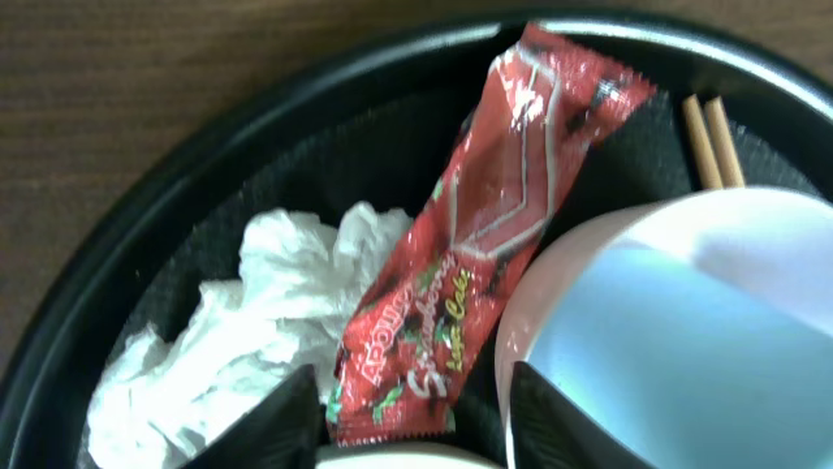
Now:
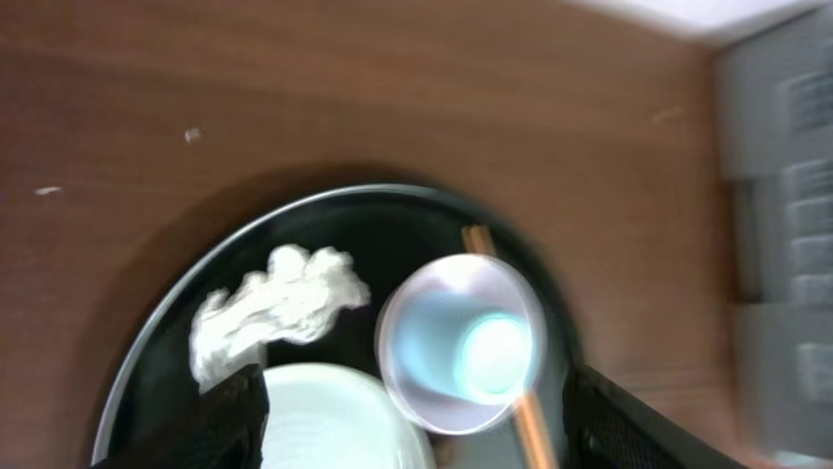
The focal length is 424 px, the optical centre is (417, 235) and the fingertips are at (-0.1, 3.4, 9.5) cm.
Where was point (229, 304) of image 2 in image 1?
[173, 356]
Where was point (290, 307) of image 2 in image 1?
[300, 341]
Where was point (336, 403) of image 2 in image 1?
out of view
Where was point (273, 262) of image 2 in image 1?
[248, 256]
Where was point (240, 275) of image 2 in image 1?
[193, 290]
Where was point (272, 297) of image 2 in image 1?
[259, 329]
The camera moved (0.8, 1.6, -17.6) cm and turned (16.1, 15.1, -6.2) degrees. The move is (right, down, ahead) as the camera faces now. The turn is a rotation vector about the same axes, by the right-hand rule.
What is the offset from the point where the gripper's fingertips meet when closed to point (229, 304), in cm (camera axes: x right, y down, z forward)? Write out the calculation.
In image 1: (173, 356)
Lens distortion: small
Without the rotation = (173, 356) rotated by (-16.1, -15.1, 6.2) degrees = (-90, 506)
Disparity in x = -90 - 229 = -319 px
Pixels from centre = -90 - 417 = -507 px
Depth = (focal length * move right - pixels from centre * move ahead) / disparity = (424 * 0.8 - (-507) * (-17.6)) / (-319) = (339.2 - 8923.2) / (-319) = -8584 / (-319) = 26.9 cm
Right of the camera = (x - centre x) * depth / focal length = (229 - 417) * 26.9 / 424 = -11.9 cm
Down from the camera = (y - centre y) * depth / focal length = (304 - 235) * 26.9 / 424 = 4.4 cm
From the fingertips = (right, down, depth) - fingertips = (-11.9, 4.4, 26.9) - (-0.1, 3.4, 9.5) = (-11.8, 1.0, 17.4) cm
Would the fingertips close on that exact spot? no
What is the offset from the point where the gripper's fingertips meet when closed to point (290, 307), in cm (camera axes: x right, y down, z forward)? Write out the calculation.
In image 1: (300, 341)
Lens distortion: small
Without the rotation = (300, 341) rotated by (-16.1, -15.1, 6.2) degrees = (119, 482)
Disparity in y = 482 - 307 = 175 px
Pixels from centre = 482 - 235 = 247 px
Depth = (focal length * move down - pixels from centre * move ahead) / disparity = (424 * 1.6 - 247 * (-17.6)) / 175 = (678.4 - (-4347.2)) / 175 = 5025.6 / 175 = 28.7 cm
Right of the camera = (x - centre x) * depth / focal length = (290 - 417) * 28.7 / 424 = -8.6 cm
Down from the camera = (y - centre y) * depth / focal length = (307 - 235) * 28.7 / 424 = 4.9 cm
From the fingertips = (right, down, depth) - fingertips = (-8.6, 4.9, 28.7) - (-0.1, 3.4, 9.5) = (-8.5, 1.5, 19.2) cm
Would the fingertips close on that exact spot? no
